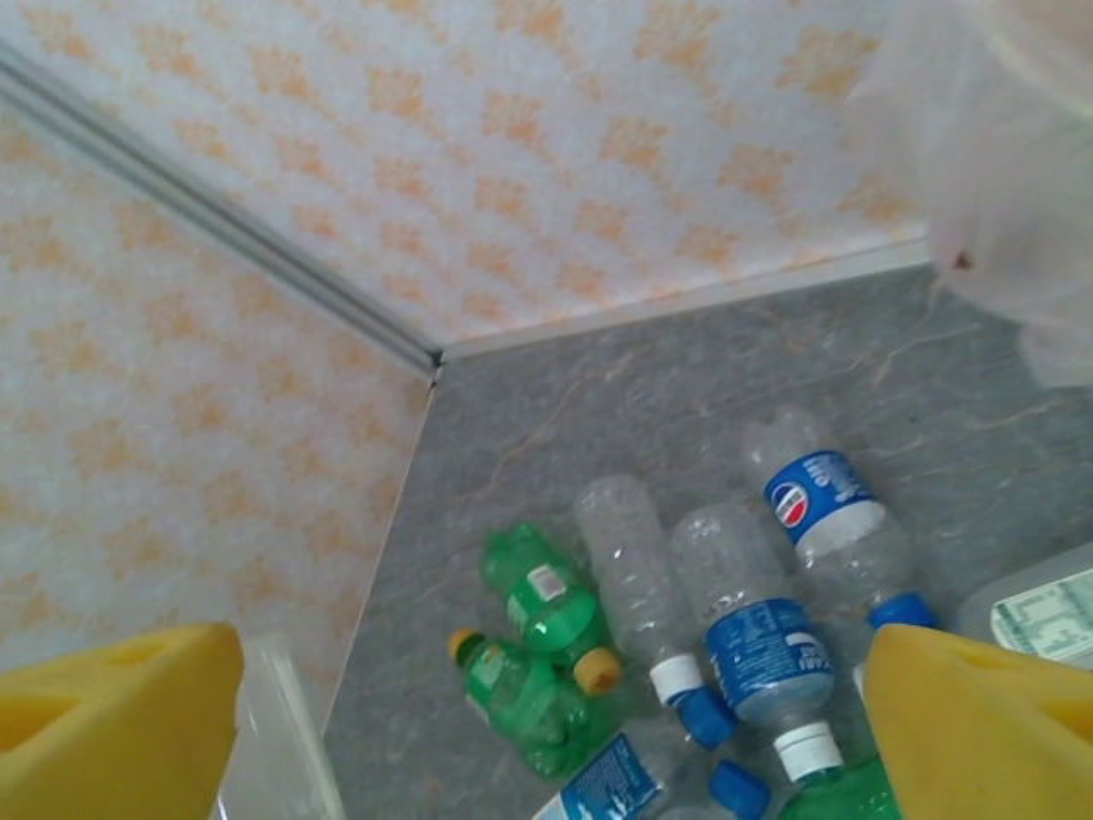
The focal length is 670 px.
A mislabeled point sits on the blue-labelled bottle at (769, 656) although it was supposed to mark the yellow cap at (598, 670). Is the mistake an offset to the left or right? Answer: Right
If the image's left-right axis were reversed, which side of the green bottle at (555, 614) would the blue-labelled bottle at (769, 656) be on: left or right? Answer: Left
When carrying the yellow cap at (598, 670) past obstacles, does the arm need more clearance than with the blue-labelled bottle at (769, 656)? Answer: No
